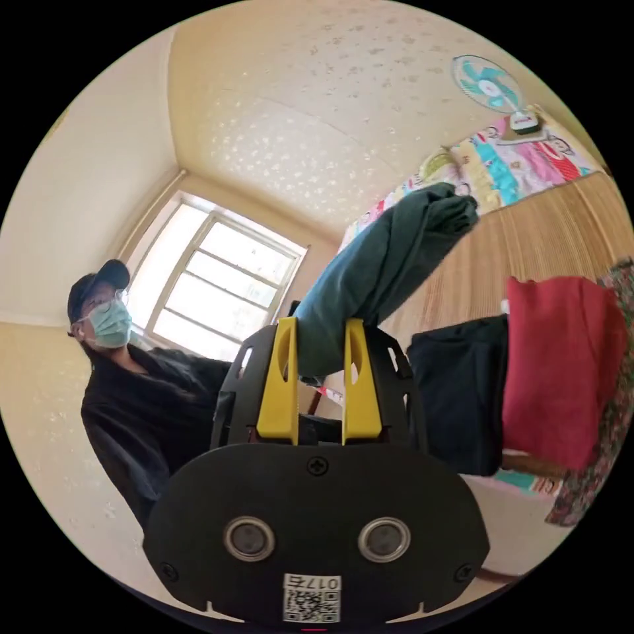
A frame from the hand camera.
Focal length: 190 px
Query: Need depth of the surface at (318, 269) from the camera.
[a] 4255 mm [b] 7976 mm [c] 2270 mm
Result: c
